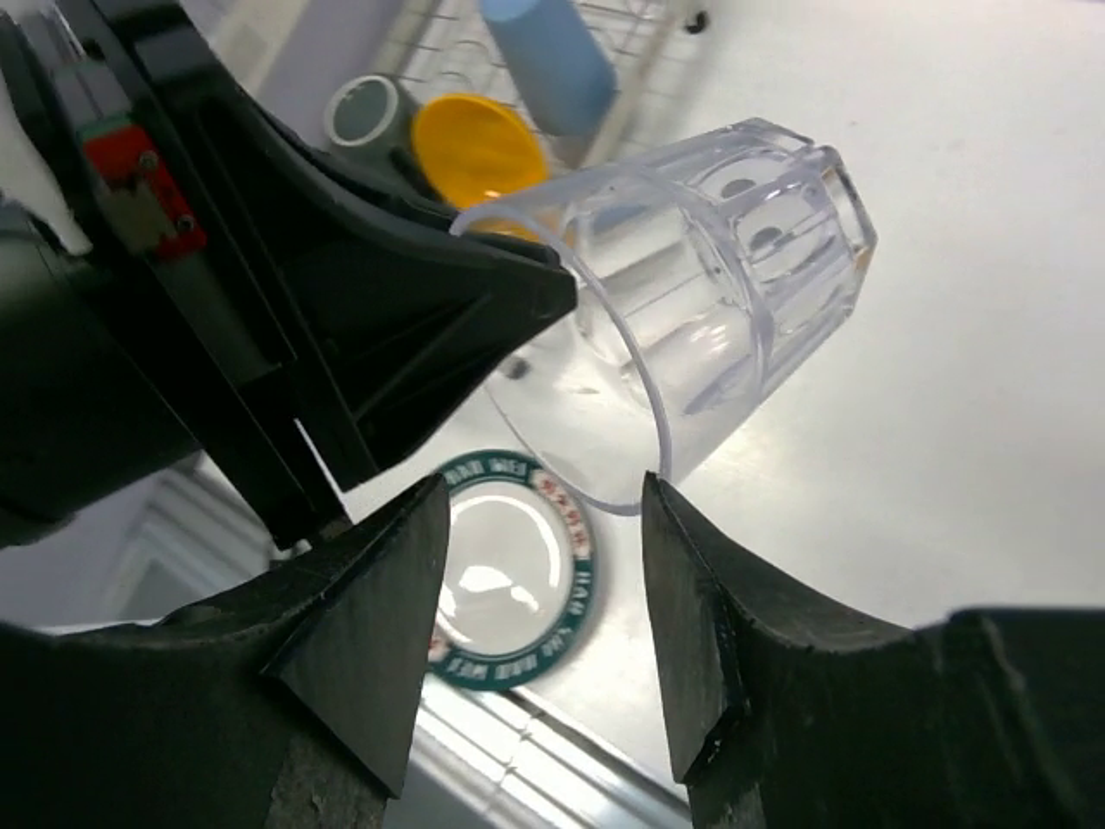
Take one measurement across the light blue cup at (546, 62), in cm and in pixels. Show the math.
Real span ≈ 7.5 cm
Opposite edges: (514, 78), (595, 39)
Span in the image = sqrt((595 - 514)^2 + (78 - 39)^2) = 90 px
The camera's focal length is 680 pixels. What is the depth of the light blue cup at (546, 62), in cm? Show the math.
Distance = focal length * real span / span in the image = 680 * 7.5 / 90 = 56.7 cm
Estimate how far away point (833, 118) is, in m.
0.587
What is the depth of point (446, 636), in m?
0.580
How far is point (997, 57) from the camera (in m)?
0.550
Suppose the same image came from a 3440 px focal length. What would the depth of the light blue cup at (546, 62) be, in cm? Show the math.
Distance = focal length * real span / span in the image = 3440 * 7.5 / 90 = 286.7 cm
